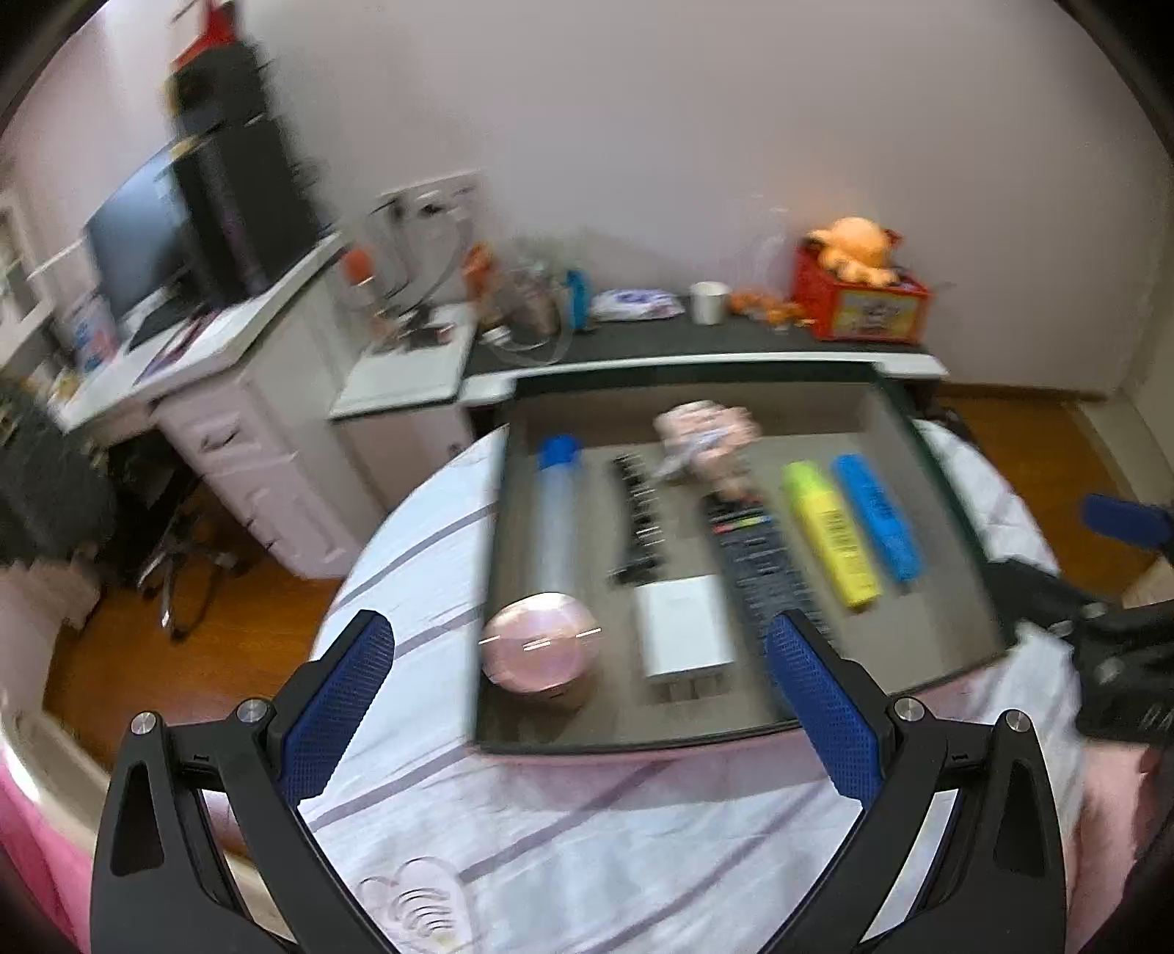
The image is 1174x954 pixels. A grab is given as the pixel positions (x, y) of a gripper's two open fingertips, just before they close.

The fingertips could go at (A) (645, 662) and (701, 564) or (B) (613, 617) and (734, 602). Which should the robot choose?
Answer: B

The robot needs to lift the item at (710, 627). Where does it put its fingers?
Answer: [[624, 644], [734, 628]]

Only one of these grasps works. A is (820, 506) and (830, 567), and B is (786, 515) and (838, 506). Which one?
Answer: B

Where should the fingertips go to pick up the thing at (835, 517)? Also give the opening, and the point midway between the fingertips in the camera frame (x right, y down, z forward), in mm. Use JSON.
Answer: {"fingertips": [[796, 544], [853, 526]], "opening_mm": 46, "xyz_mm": [156, 33, 252]}

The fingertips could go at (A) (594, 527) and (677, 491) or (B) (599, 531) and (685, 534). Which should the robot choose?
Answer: B

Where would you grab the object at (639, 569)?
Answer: [[598, 532], [685, 531]]

